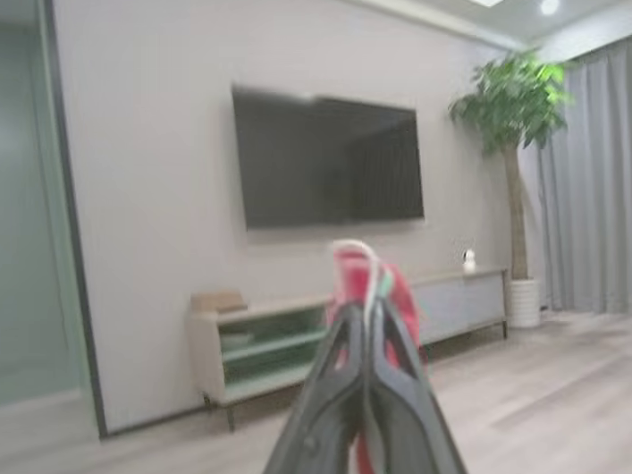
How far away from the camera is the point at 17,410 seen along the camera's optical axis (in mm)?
2649

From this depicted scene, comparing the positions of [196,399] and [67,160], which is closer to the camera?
[67,160]

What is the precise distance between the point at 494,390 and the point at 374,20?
90.13 inches

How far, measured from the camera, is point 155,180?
211.7 centimetres

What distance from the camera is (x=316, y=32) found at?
102.69 inches

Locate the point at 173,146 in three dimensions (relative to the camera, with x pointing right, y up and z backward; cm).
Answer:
(-65.3, 41.5, -217.0)

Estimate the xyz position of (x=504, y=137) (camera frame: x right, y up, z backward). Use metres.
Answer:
(1.358, 0.720, -3.128)

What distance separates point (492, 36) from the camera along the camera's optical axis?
3.394 meters

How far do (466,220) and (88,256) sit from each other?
236.9cm

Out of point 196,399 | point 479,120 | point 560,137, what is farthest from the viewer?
point 560,137

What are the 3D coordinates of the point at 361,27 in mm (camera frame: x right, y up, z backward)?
(282, 1266, -2774)

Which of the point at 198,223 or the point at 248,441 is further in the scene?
the point at 198,223

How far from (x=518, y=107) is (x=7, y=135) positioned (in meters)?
3.235

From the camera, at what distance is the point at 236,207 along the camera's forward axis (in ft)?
7.522

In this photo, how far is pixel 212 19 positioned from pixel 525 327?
2.733 meters

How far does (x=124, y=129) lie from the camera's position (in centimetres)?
207.2

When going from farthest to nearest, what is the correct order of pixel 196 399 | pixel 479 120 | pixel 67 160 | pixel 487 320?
1. pixel 479 120
2. pixel 487 320
3. pixel 196 399
4. pixel 67 160

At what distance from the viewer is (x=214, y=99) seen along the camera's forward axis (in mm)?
2285

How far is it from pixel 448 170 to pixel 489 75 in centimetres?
71.4

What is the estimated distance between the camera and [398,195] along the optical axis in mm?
2724

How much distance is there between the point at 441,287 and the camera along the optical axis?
2.479m

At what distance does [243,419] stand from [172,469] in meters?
0.440

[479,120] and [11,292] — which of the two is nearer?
[11,292]
